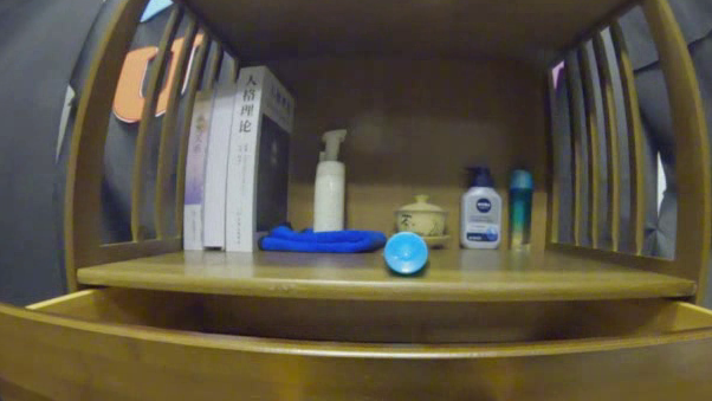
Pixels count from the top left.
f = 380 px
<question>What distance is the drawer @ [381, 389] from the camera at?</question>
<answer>12.8 centimeters.</answer>
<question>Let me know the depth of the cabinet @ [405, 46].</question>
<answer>57.7 centimeters.</answer>
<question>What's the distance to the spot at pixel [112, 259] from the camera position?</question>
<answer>30.8 centimeters.</answer>
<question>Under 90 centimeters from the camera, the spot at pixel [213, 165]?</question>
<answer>Yes.</answer>
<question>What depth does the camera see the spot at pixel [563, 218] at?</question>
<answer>53.4 centimeters.</answer>
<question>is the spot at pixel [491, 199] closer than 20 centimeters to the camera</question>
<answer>No.</answer>
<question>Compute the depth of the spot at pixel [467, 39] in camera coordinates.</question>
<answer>52.7 centimeters.</answer>
